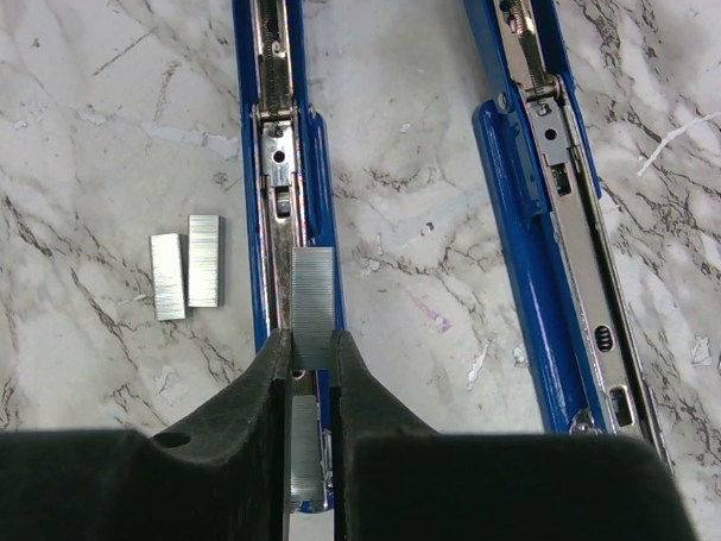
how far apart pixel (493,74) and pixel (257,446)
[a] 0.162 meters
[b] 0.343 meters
[a] 0.162 meters
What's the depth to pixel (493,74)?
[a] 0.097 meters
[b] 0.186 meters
[b] 0.186 meters
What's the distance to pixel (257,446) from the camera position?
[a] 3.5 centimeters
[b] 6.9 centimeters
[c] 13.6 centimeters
[b] 6.9 centimeters
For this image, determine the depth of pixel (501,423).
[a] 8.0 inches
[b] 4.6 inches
[a] 8.0 inches
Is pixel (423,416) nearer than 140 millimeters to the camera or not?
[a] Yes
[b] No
[b] No
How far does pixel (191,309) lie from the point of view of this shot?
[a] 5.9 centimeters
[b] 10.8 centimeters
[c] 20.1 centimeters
[c] 20.1 centimeters
